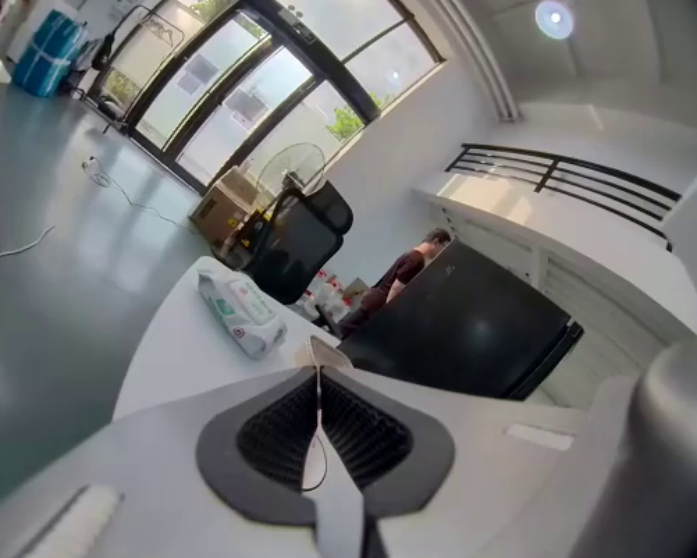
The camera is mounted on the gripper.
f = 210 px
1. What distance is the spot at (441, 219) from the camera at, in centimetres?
The spot at (441, 219) sits about 350.5cm away.
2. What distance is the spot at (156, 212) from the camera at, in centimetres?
The spot at (156, 212) sits about 135.7cm away.
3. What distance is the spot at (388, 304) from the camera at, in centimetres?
The spot at (388, 304) sits about 58.9cm away.
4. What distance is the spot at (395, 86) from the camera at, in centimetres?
The spot at (395, 86) sits about 246.9cm away.
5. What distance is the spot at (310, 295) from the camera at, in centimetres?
The spot at (310, 295) sits about 264.3cm away.
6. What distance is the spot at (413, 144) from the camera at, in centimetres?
The spot at (413, 144) sits about 279.3cm away.
